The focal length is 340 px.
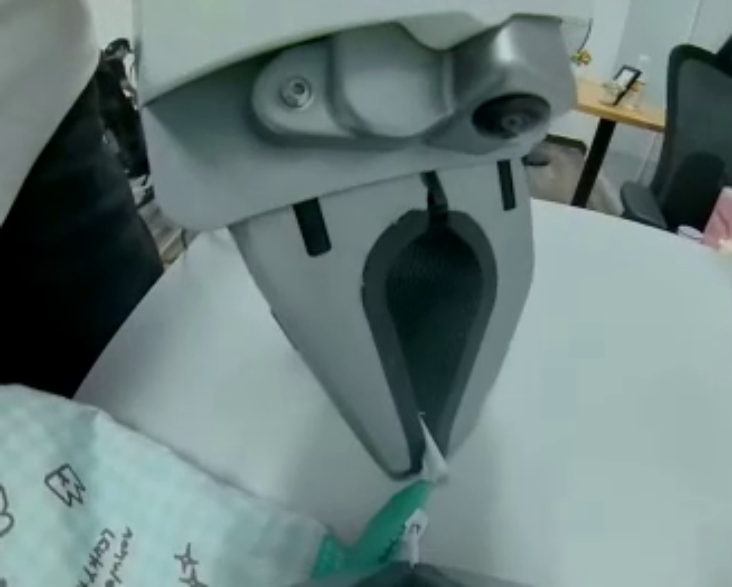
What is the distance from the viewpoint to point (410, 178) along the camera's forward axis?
110mm

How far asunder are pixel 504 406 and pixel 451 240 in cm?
8.4

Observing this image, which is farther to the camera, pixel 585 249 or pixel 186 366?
pixel 585 249

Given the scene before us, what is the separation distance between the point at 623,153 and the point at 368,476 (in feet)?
9.907

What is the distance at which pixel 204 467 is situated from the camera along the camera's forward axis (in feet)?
0.442

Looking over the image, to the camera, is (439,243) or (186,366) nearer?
(439,243)

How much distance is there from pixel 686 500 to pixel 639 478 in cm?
2.8

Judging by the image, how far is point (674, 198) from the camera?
0.701 m

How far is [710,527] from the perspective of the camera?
0.265 feet

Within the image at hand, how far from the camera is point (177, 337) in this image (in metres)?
0.202

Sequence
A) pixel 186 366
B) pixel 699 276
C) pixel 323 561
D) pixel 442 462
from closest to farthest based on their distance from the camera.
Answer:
pixel 323 561 < pixel 442 462 < pixel 186 366 < pixel 699 276

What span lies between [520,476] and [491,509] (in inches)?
0.81

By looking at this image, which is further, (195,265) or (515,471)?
(195,265)

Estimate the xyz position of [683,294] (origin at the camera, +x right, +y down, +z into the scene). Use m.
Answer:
(0.240, -0.016, 0.198)

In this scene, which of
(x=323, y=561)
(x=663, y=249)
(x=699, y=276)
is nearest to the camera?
(x=323, y=561)

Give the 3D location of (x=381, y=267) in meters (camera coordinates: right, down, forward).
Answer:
(0.005, -0.008, 0.108)

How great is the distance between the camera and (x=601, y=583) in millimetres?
77

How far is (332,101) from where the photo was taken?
0.082 meters

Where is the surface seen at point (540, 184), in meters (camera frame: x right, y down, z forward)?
(1.051, -0.726, 1.992)

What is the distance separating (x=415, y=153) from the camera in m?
0.105

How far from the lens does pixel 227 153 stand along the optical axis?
0.085 m

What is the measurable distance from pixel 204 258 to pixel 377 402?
209 mm

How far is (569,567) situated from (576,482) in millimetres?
38
